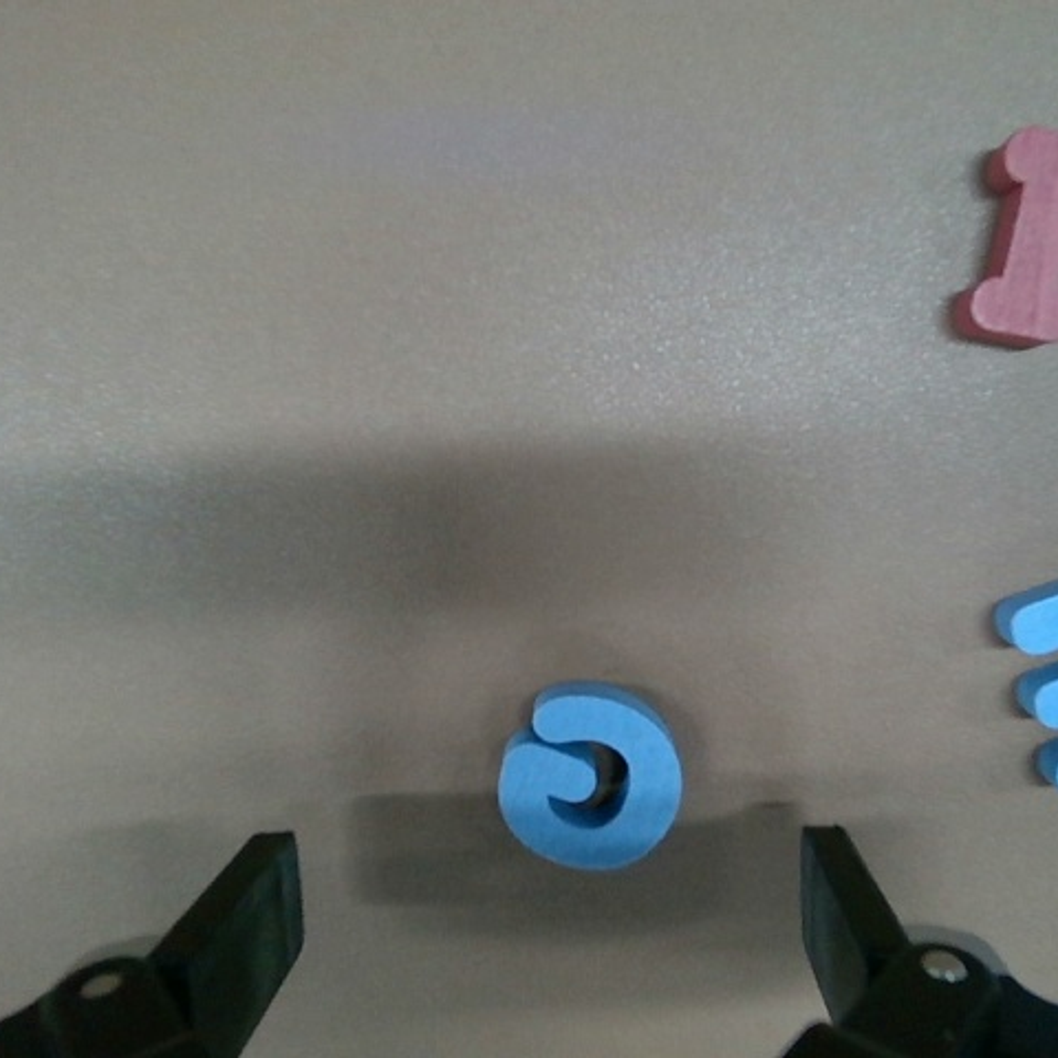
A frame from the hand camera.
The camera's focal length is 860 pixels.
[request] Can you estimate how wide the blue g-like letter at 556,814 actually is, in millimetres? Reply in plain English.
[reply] Width-wise, the blue g-like letter at 556,814 comes in at 30 millimeters.
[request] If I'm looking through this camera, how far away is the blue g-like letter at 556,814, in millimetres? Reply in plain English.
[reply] The distance between the camera and the blue g-like letter at 556,814 comes out to 147 millimeters.
